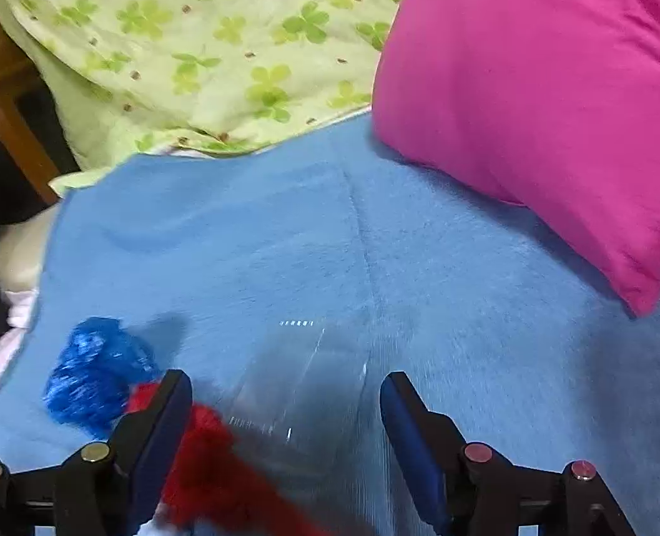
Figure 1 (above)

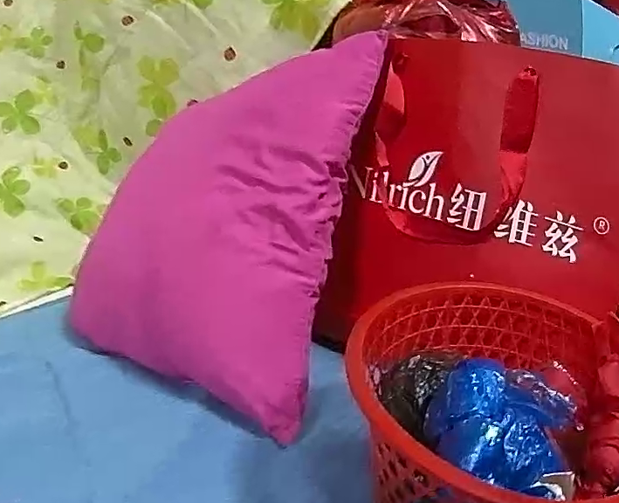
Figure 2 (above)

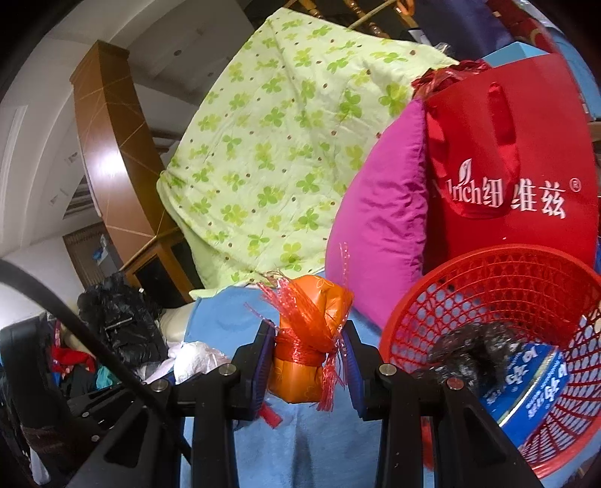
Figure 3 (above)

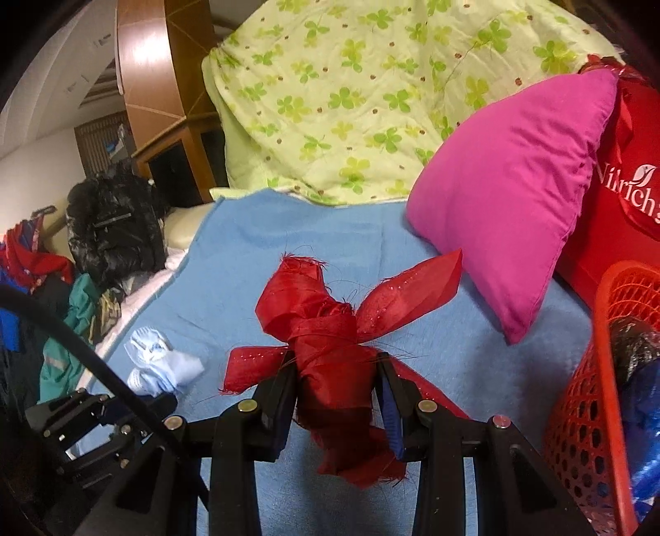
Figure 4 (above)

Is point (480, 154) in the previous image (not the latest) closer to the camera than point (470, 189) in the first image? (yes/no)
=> Yes
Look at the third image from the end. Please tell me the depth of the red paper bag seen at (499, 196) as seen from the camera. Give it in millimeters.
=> ~440 millimeters
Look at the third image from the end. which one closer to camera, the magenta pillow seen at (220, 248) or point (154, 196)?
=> The magenta pillow seen at (220, 248)
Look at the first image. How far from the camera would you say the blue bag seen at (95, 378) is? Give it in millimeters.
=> ~254 millimeters
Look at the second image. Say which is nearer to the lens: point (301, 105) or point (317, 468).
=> Point (317, 468)
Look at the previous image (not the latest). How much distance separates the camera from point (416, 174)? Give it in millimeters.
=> ~291 millimeters
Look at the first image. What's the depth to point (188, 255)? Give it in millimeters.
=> ~415 millimeters
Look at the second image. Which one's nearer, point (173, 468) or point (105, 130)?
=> Point (173, 468)
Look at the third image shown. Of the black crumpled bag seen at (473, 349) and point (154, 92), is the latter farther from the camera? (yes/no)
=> Yes
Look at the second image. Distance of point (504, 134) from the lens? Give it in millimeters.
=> ~427 millimeters
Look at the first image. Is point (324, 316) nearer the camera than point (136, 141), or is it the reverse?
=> Point (324, 316)
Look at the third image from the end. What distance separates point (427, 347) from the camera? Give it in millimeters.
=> ~428 millimeters
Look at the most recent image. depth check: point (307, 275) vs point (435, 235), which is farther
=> Point (435, 235)
